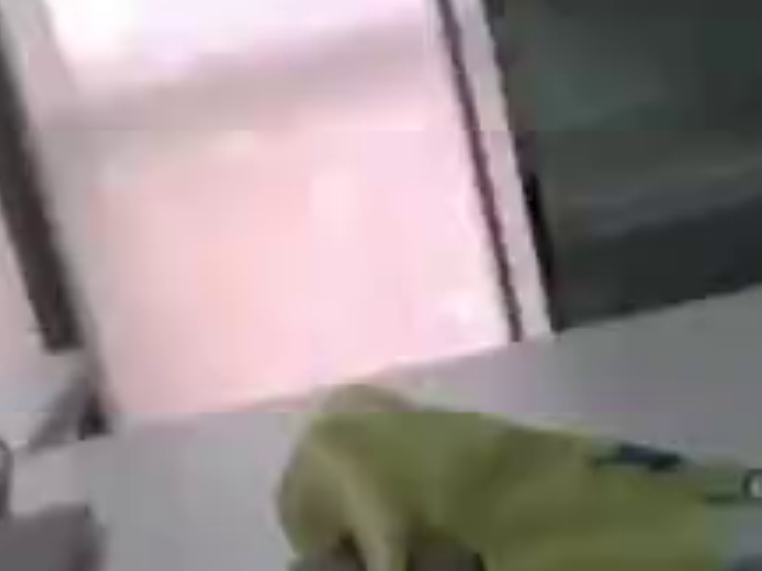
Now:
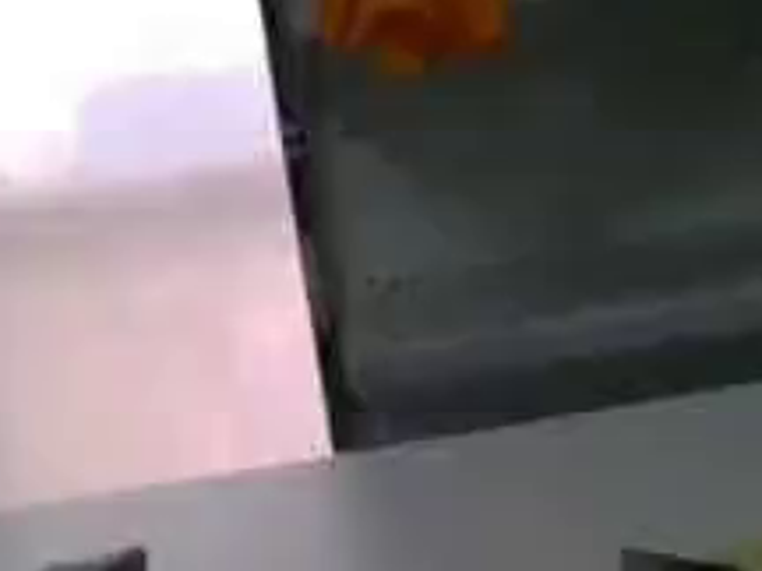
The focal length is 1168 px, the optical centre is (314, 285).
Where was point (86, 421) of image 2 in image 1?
[243, 291]
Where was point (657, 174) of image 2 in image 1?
out of view
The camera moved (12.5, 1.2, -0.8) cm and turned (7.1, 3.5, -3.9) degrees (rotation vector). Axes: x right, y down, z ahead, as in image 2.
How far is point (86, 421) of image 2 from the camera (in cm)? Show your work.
Match in image 1: (243, 291)
Lens distortion: small
With the camera's turn undone = (243, 291) rotated by (-7.1, -3.5, 3.9) degrees = (165, 430)
Parallax in x = 165 − 86 = 79 px
Pixels from centre = 165 − 314 = -149 px
Depth = (focal length × move right − pixels from centre × move ahead) / parallax = (1168 × 12.5 − (-149) × (-0.8)) / 79 = (14600 − 119.2) / 79 = 14480.8 / 79 = 183.3 cm
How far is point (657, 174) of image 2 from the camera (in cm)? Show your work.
Match in image 1: out of view, so can't triangulate
Estimated depth ≈ 151.7 cm
